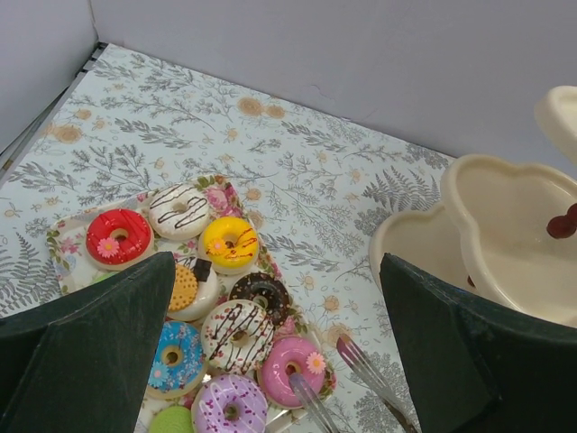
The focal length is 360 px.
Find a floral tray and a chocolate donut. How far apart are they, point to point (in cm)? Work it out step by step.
Floral tray: at (218, 196), depth ≈ 45.6 cm
Chocolate donut: at (259, 293), depth ≈ 38.4 cm
Offset in the image plane ≈ 12.4 cm
Depth offset = 45.6 - 38.4 = 7.2 cm
Total distance = √(offset in the image plane² + depth offset²) = √(12.4² + 7.2²) = 14.3 cm
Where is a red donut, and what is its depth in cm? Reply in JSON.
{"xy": [117, 236], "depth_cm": 38.1}
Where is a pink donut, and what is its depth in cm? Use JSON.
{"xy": [291, 365], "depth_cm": 35.3}
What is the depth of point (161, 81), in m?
0.533
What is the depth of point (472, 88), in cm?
50.4
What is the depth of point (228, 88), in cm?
55.9
